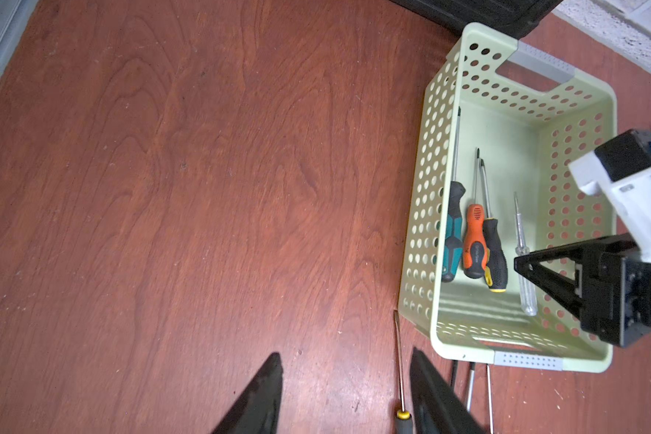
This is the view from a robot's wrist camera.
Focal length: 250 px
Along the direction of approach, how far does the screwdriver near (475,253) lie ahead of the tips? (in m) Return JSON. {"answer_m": 0.179}
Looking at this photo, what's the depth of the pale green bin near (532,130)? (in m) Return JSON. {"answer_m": 0.360}
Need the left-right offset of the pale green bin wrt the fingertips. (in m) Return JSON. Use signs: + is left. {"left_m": -0.265}
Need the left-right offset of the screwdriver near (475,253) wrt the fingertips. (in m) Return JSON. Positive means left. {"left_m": -0.148}
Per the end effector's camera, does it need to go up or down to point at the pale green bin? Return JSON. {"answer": "up"}
